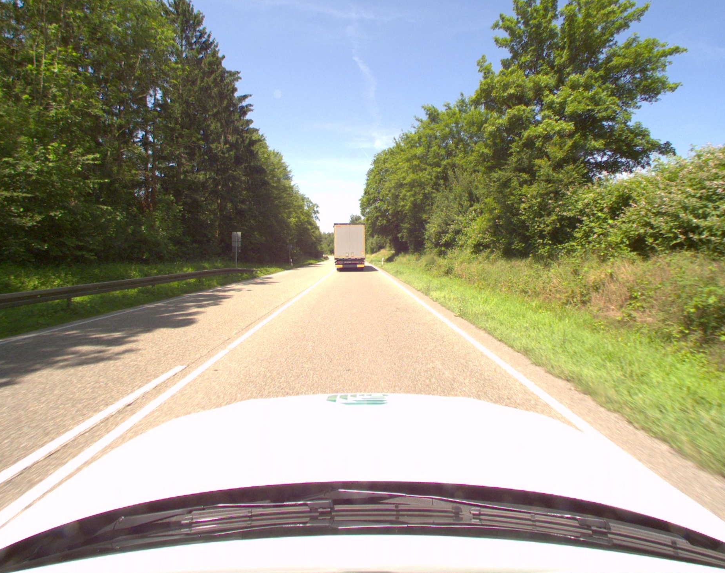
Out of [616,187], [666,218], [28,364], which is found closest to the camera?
[28,364]

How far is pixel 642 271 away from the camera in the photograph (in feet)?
28.8

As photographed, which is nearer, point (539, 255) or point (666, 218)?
point (666, 218)

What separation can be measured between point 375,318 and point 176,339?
14.2 feet

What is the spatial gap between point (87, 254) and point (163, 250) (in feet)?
27.4

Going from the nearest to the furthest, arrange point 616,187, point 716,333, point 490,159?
point 716,333
point 616,187
point 490,159

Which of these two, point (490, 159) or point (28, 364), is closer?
point (28, 364)

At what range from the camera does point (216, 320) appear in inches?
346

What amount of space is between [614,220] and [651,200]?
2743 mm

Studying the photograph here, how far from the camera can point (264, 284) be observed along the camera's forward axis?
782 inches

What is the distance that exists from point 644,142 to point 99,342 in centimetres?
1790

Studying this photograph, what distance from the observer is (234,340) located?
682 cm

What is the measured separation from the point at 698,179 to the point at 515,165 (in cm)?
804

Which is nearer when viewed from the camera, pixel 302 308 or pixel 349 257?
pixel 302 308

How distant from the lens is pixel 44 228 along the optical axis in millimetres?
13695

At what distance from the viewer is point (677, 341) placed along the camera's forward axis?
22.7 ft

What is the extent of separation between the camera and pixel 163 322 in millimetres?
8782

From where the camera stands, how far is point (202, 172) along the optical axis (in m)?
36.1

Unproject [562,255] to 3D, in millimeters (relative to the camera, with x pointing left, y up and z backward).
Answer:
(-7107, 1145, -13786)

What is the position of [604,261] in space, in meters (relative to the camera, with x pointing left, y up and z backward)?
(-6.87, 0.73, -11.06)

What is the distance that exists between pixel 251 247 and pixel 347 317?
1263 inches

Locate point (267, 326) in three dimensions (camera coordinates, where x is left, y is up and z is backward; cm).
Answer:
(202, -81, -814)

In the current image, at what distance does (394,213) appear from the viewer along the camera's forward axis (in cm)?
5667
